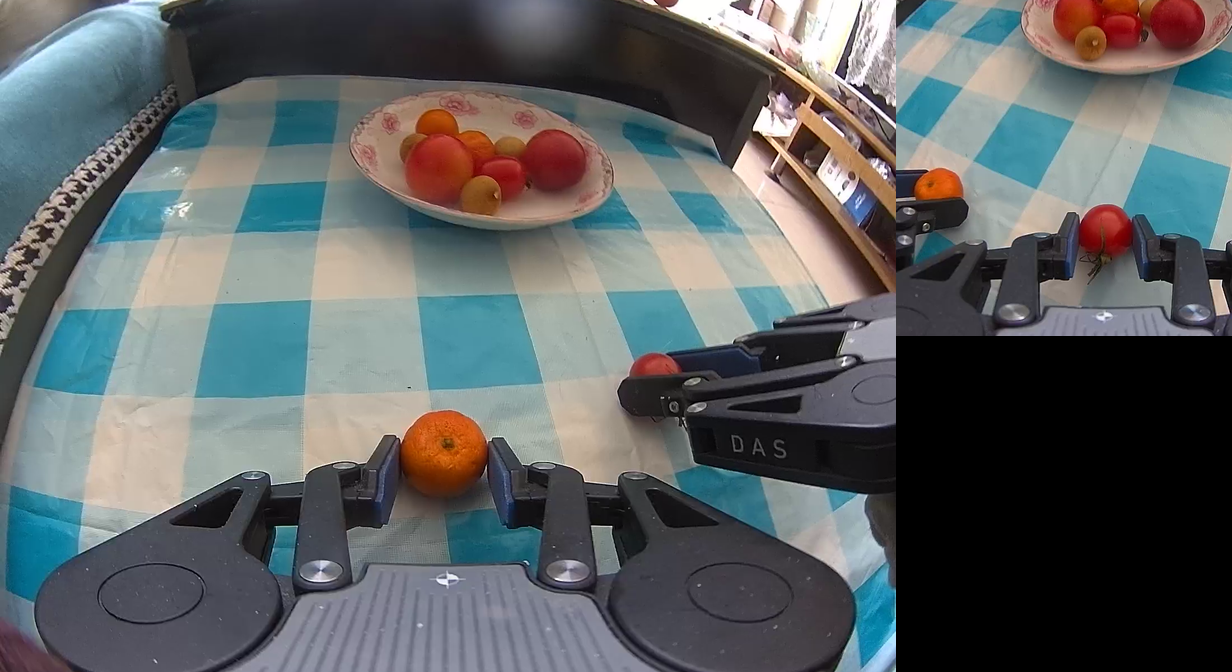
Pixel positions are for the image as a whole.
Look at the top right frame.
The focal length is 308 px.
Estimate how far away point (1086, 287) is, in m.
0.159
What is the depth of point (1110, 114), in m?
0.221
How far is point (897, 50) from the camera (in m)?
0.289
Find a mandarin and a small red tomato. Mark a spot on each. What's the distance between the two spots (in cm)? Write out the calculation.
Mandarin: at (938, 183), depth ~ 17.3 cm
Small red tomato: at (1106, 230), depth ~ 13.4 cm
Offset in the image plane ~ 10.6 cm
Depth offset = 17.3 - 13.4 = 3.9 cm
Straight-line distance = sqrt(offset in the image plane**2 + depth offset**2) = sqrt(10.6**2 + 3.9**2) = 11.3 cm
